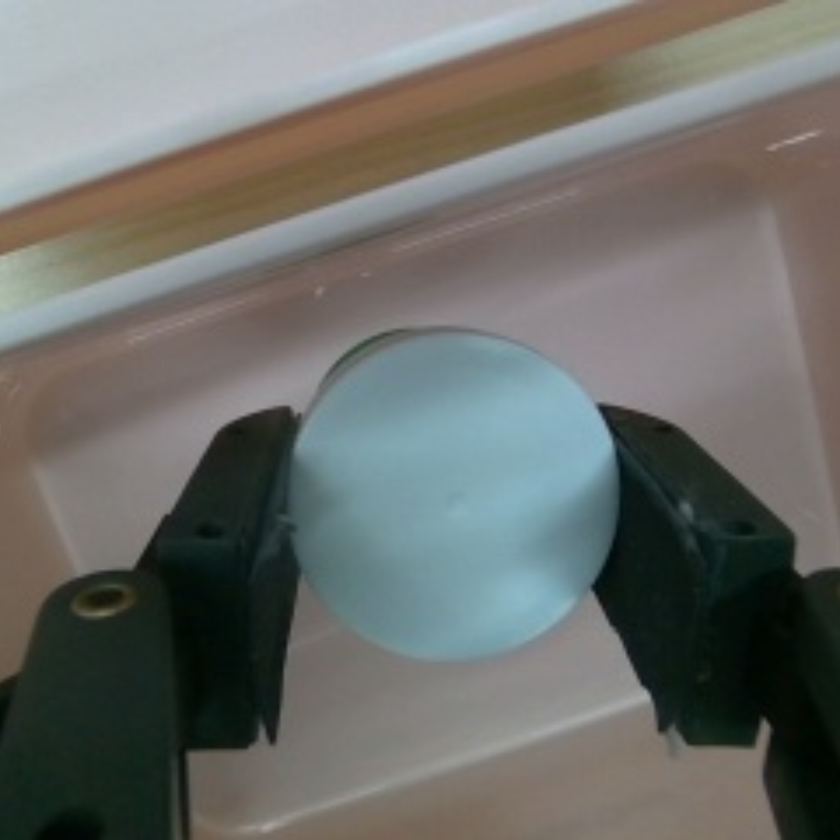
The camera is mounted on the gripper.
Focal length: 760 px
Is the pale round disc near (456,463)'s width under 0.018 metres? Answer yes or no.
No

